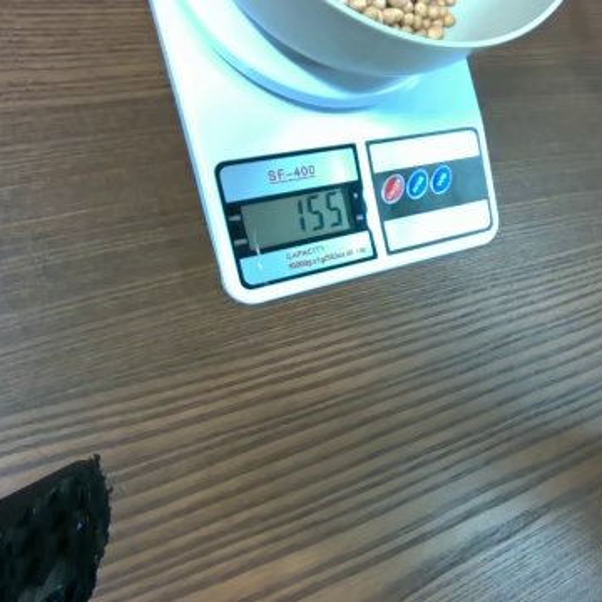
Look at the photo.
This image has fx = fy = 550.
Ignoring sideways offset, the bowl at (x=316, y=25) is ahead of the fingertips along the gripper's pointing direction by 13.6 cm.
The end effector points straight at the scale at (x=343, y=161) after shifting 1.4 cm left and 2.0 cm up.
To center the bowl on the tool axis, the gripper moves 1.9 cm left and 7.6 cm up.
